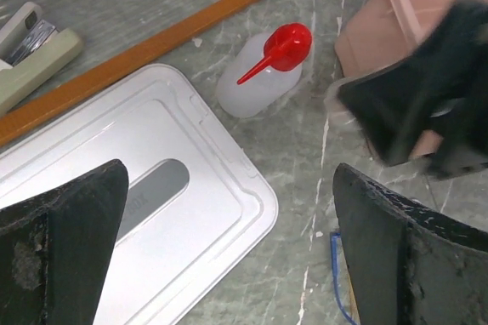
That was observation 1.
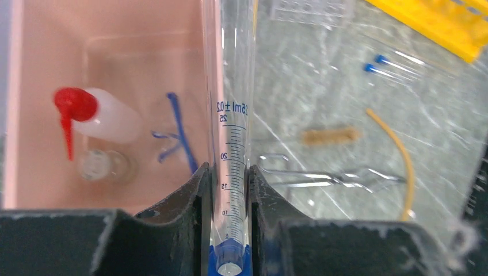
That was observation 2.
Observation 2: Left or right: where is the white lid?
left
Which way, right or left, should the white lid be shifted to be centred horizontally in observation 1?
right
